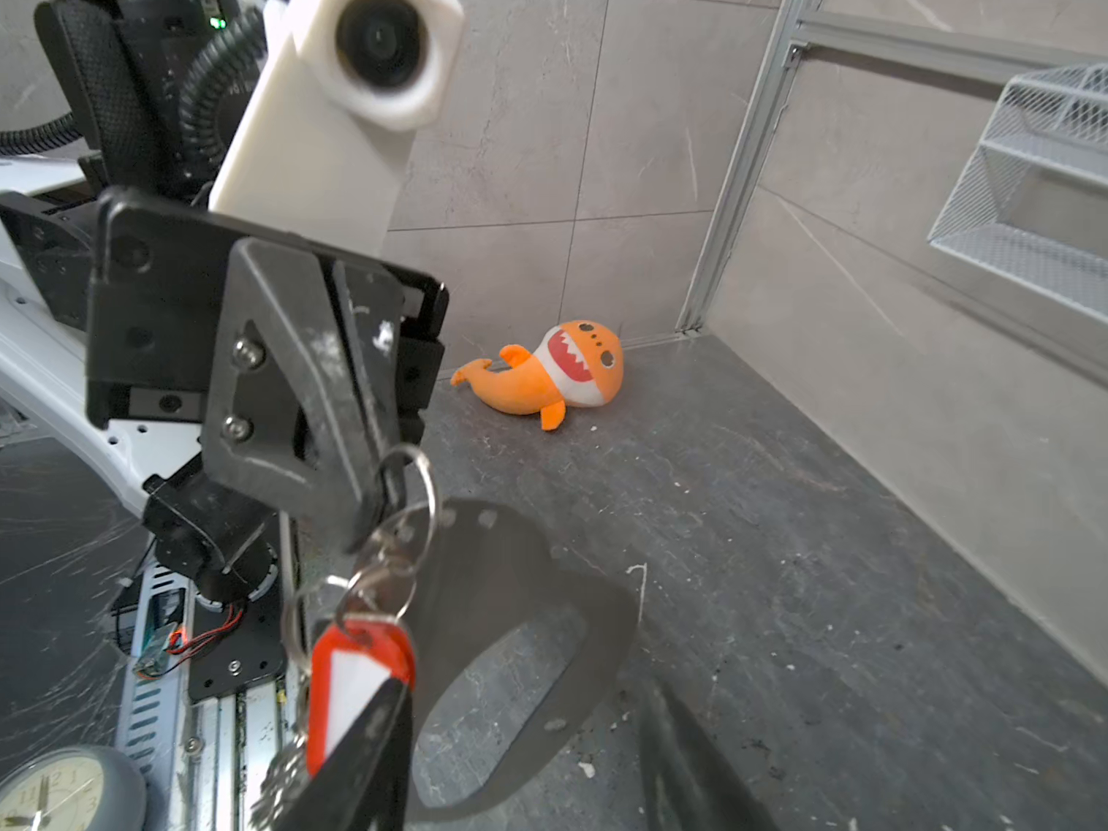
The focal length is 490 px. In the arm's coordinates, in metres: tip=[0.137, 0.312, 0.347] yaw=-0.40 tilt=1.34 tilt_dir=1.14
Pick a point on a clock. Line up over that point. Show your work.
Clock: at (68, 806)
Where the gripper would land: below the picture
Error right in the picture ≈ -0.248 m
Error up in the picture ≈ 0.052 m
Picture right, in the arm's axes = (cos(yaw), sin(yaw)) = (cos(-0.40), sin(-0.40)) = (0.921, -0.389)
Picture up, in the arm's axes = (-sin(yaw), cos(yaw)) = (0.389, 0.921)
Move = error right × picture right + error up × picture up = -0.248 × (0.921, -0.389) + 0.052 × (0.389, 0.921) = (-0.208, 0.144) m
Goal = tip + move = (0.137, 0.312) + (-0.208, 0.144) = (-0.071, 0.456) m
Length of the move = √((-0.208)² + 0.144²) = 0.253 m
Already lined up (within 0.02 m)? 0.253 ≥ 0.02, so no
